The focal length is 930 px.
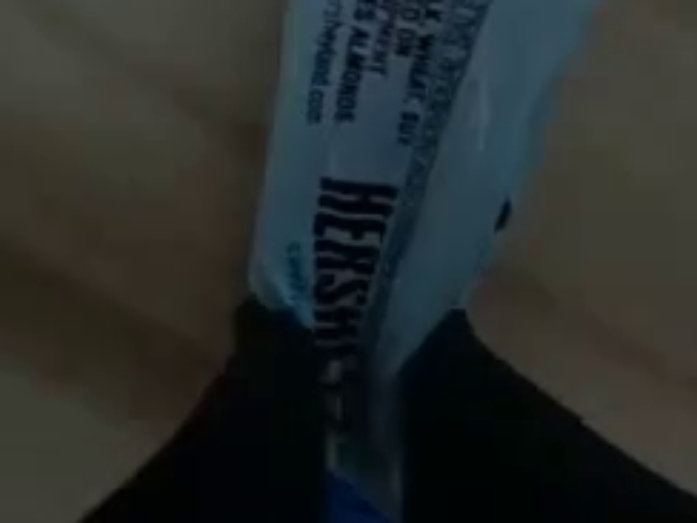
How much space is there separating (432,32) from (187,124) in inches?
1.29

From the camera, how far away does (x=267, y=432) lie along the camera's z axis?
73 millimetres

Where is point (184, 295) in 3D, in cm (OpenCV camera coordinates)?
(-2.0, 0.4, 11.5)

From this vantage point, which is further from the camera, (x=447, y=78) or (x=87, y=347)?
(x=87, y=347)

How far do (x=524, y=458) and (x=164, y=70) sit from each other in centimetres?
6.3

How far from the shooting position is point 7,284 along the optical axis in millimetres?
114

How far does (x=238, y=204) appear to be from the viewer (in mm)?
112

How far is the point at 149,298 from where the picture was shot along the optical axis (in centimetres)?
11.5

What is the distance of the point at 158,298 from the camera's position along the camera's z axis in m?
0.115

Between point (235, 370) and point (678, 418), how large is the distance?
0.199ft

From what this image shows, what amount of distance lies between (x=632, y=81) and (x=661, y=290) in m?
0.025

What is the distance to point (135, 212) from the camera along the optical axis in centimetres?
11.2

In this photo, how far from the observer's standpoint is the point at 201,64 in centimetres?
10.8

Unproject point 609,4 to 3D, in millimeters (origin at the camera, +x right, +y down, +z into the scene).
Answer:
(30, -30, 108)

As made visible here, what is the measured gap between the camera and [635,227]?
113 millimetres

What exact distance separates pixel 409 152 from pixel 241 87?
24 millimetres

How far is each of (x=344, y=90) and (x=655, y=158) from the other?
0.040m

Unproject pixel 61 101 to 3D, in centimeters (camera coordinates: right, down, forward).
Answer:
(-3.5, -1.9, 10.8)

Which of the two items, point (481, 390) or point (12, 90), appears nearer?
point (481, 390)

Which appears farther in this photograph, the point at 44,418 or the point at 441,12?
the point at 44,418

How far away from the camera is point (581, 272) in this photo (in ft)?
0.375
